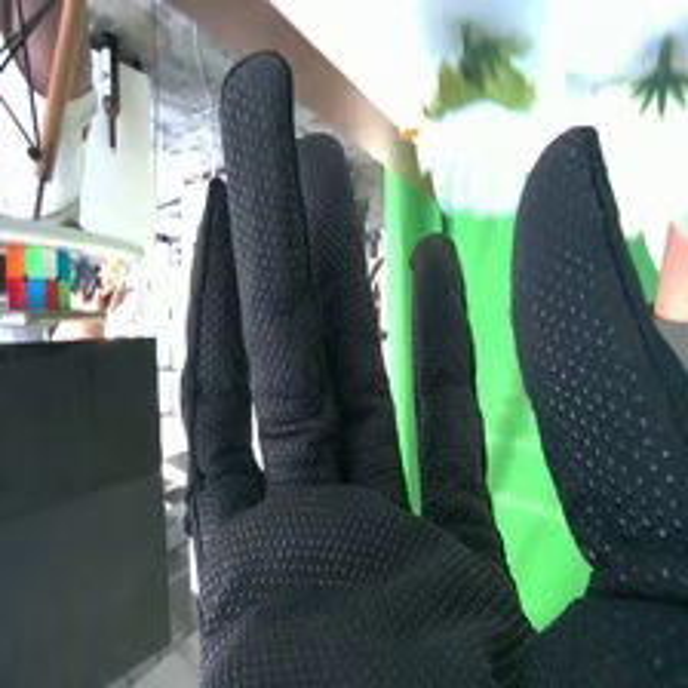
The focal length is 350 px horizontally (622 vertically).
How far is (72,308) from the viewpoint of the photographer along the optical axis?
53.3 centimetres

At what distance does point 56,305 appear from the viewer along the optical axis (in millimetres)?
510
